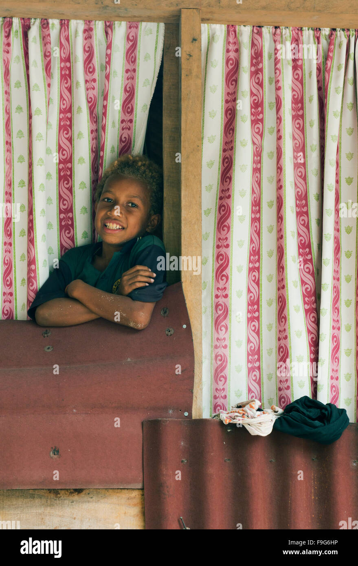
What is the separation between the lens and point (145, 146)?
11.2 ft

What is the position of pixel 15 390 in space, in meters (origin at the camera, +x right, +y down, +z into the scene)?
(-0.71, 0.47, 2.51)

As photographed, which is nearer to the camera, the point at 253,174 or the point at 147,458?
the point at 147,458

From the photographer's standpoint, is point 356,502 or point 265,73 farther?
point 265,73

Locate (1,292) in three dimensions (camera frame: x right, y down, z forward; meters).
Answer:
(-0.88, 0.05, 2.88)

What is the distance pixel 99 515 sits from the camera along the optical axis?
2.50m

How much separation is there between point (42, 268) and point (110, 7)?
4.38 ft

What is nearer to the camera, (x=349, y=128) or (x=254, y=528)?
(x=254, y=528)

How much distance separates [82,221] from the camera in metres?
2.96

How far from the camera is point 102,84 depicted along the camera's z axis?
2996mm

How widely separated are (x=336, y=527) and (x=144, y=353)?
113 centimetres

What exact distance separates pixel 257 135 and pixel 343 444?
1.55 metres

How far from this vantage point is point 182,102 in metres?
2.80

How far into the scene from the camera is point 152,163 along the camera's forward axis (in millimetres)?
3006

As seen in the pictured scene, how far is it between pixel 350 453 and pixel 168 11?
228 centimetres

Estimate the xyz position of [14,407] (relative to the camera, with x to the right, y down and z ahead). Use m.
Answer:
(-0.71, 0.54, 2.50)

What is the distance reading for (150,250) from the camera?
2752 millimetres

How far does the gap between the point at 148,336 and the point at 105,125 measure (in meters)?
1.11

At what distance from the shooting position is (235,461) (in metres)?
2.52

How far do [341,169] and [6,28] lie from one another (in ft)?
6.10

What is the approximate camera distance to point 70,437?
8.18ft
